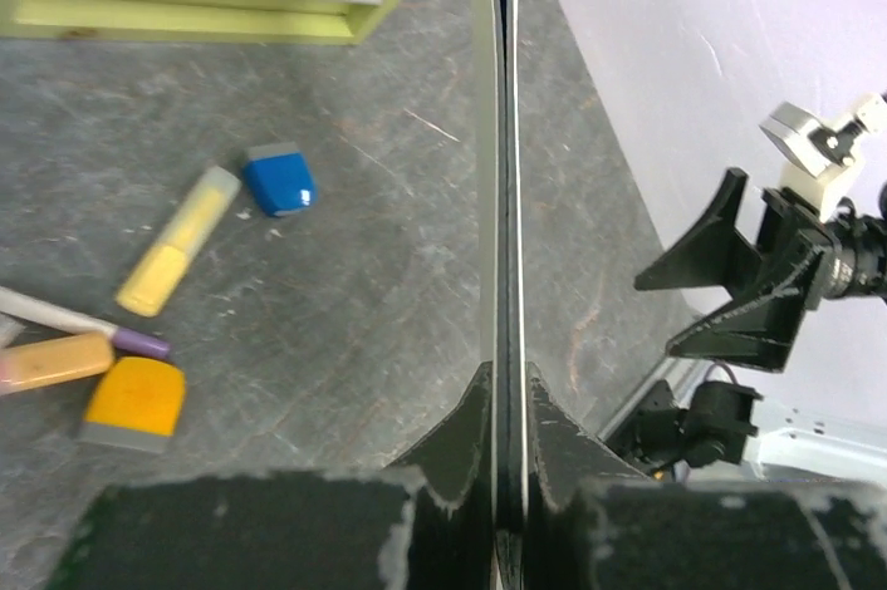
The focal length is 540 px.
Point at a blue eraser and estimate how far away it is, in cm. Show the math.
Pixel: (277, 176)
Endpoints: (263, 146), (295, 211)
Size in pixels = √((295 - 263)² + (211 - 146)²) = 72 px
Real size ≈ 5.3 cm
Depth = focal length · real size / size in pixels = 540 · 5.3 / 72 = 39.8 cm
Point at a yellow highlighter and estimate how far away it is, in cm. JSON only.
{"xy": [151, 283], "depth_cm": 33.6}
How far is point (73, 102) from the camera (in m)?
0.342
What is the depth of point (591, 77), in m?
0.835
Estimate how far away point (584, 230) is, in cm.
72.5
